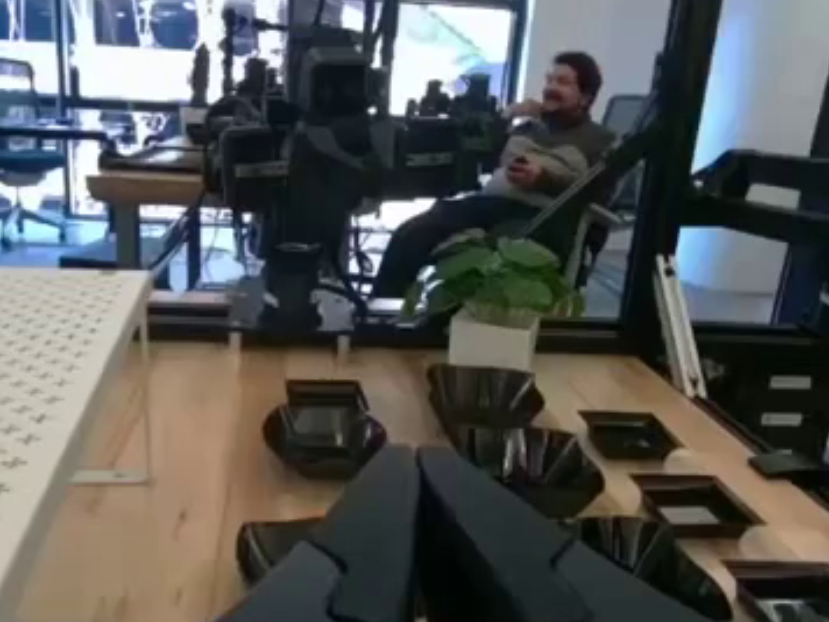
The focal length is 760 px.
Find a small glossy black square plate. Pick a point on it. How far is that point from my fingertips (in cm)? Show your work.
Where the fingertips would meet: at (419, 484), depth ~ 11.0 cm
Small glossy black square plate: at (688, 499), depth ~ 49.6 cm
Forward = object depth - fingertip depth = 49.6 - 11.0 = 38.6 cm
Right of the fingertips ~ 21.3 cm
Down from the fingertips ~ 7.8 cm
Straight-line distance = sqrt(forward**2 + right**2 + down**2) = sqrt(38.6**2 + 21.3**2 + 7.8**2) = 44.8 cm
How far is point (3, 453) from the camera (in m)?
0.227
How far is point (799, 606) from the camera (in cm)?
39.6
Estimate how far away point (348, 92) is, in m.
0.586
